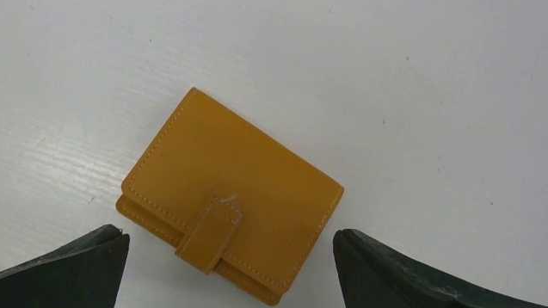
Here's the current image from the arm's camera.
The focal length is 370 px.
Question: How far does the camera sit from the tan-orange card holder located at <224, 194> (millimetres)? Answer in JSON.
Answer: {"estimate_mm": 193}

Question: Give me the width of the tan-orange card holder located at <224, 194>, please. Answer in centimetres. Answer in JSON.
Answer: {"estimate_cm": 10.0}

